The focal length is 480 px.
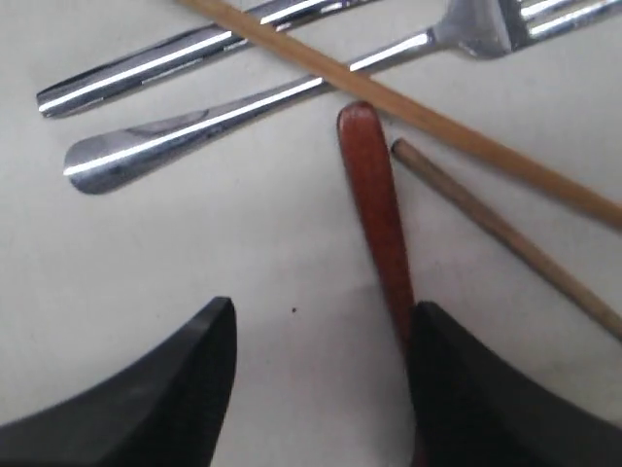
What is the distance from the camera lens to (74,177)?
17.3 cm

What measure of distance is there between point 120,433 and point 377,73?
0.136 m

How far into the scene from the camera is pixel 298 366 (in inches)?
7.02

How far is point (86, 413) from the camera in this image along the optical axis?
0.066 m

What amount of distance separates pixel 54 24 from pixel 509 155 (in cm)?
16.2

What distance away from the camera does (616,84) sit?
15.8 cm

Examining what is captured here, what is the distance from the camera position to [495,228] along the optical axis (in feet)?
0.542

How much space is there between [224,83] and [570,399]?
166 millimetres

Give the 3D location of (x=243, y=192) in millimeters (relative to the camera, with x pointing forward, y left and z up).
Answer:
(171, 24, 8)

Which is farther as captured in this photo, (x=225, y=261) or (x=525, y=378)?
(x=225, y=261)

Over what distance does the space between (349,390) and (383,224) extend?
0.211ft

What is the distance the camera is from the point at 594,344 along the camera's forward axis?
170 mm

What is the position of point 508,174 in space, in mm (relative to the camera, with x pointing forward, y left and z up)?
(164, -68, 13)

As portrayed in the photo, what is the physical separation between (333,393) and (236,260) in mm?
61

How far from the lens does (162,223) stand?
17.4cm

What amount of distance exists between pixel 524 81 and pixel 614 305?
0.083 m

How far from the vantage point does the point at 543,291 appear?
6.63 inches

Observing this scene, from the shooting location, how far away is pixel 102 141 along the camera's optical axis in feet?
0.561

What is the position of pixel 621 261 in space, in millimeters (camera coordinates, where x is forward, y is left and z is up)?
(165, -107, -16)

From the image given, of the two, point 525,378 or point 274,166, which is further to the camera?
point 274,166

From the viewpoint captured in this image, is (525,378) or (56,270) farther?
(56,270)
